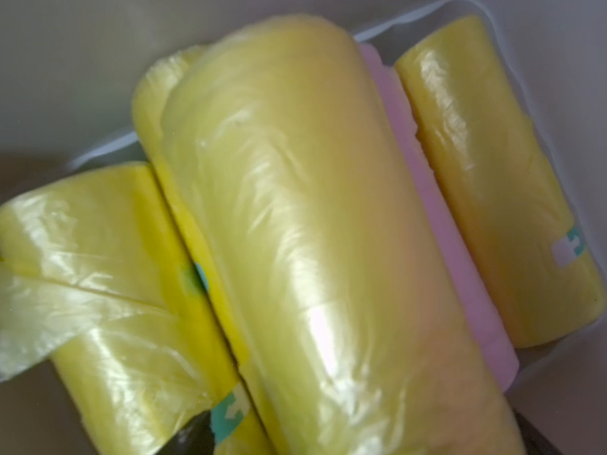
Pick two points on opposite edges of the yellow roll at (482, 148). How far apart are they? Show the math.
Real size ≈ 12.4 cm
Endpoints: (431, 34), (567, 333)
Size in pixels = sqrt((567 - 431)^2 + (333 - 34)^2) = 328 px
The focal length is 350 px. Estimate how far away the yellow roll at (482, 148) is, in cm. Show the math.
Distance = focal length * real size / size in pixels = 350 * 12.4 / 328 = 13.2 cm
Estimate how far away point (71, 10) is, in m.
0.091
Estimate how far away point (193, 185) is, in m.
0.087
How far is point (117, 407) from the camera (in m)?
0.107
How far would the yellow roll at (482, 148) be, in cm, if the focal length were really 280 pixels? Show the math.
Distance = focal length * real size / size in pixels = 280 * 12.4 / 328 = 10.6 cm
